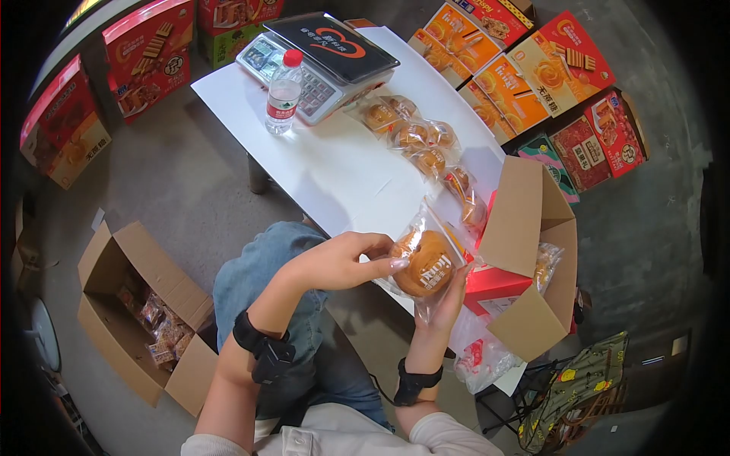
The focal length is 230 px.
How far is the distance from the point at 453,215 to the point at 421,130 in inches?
9.39

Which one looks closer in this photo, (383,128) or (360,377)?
(360,377)

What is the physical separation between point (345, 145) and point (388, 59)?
305 mm

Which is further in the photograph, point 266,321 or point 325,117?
point 325,117

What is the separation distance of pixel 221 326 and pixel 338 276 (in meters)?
0.222

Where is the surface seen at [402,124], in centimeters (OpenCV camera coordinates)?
(10.4, -26.2, 58.2)

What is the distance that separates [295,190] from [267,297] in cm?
26.4

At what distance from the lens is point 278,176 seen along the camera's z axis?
1.465 feet

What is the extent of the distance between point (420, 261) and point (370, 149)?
387mm

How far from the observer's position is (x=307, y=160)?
19.05 inches

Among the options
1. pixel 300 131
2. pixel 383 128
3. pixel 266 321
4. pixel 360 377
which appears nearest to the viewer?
pixel 266 321

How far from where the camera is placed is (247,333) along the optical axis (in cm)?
22.2

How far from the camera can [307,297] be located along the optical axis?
0.304 m

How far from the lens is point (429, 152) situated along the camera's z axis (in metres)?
0.565

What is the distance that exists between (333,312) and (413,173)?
60.8cm

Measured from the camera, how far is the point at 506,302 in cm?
43.3

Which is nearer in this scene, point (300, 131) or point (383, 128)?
point (300, 131)

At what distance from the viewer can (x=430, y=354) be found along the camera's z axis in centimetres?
29.1

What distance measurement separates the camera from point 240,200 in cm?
81.2

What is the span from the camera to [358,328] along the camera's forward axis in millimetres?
862

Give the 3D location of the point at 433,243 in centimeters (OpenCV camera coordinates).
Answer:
(7.5, 2.3, 24.4)

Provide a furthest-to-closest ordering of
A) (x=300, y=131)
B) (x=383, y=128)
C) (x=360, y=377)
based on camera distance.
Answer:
(x=383, y=128), (x=300, y=131), (x=360, y=377)

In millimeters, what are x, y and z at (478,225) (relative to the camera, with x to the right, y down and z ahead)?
(316, 8, 589)
